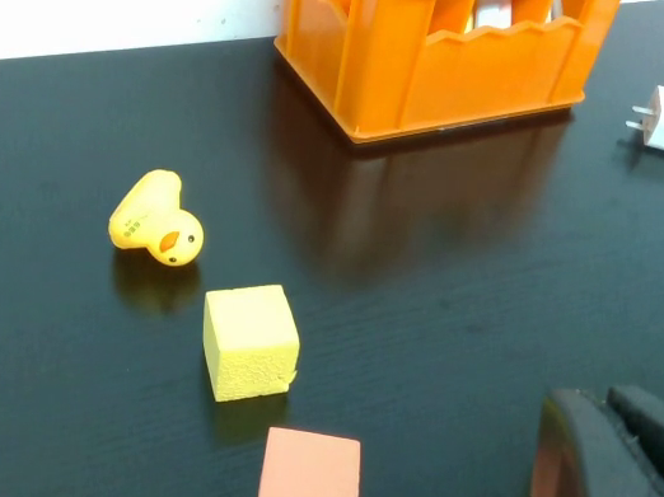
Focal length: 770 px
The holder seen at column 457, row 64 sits 500 millimetres from the camera.
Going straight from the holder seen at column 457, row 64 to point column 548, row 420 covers 419 millimetres.
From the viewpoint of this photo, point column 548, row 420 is 109 millimetres away.
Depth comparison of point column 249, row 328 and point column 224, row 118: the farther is point column 224, row 118.
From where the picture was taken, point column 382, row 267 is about 427 millimetres away.
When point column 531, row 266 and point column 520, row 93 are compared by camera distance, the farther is point column 520, row 93.
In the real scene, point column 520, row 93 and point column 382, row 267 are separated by 200 millimetres, point to point.
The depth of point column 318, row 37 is 520 millimetres.
